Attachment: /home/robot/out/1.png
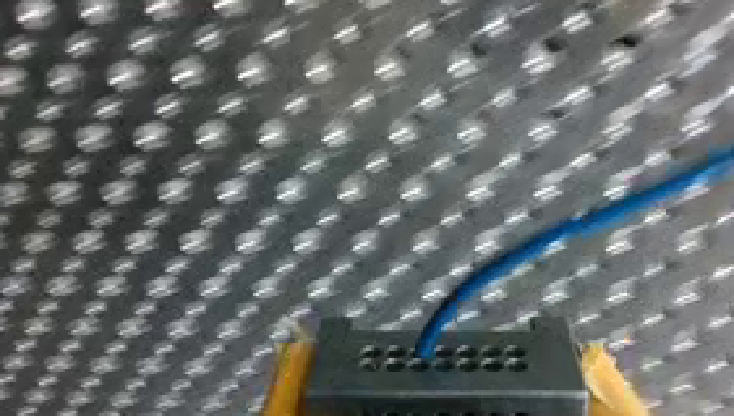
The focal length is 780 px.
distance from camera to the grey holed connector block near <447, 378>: 11.3 cm
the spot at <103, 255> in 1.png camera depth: 28.4 cm
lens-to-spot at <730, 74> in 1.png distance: 19.6 cm
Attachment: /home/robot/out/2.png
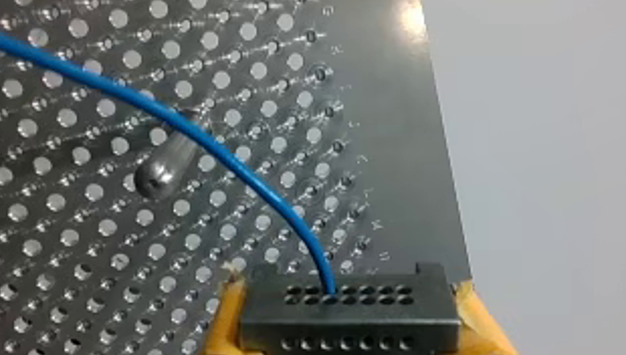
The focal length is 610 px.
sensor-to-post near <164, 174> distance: 17.6 cm
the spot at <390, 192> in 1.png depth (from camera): 24.0 cm
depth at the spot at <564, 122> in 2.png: 36.1 cm
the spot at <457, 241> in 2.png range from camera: 35.6 cm
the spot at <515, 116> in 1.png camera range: 21.6 cm
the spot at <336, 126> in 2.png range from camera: 33.5 cm
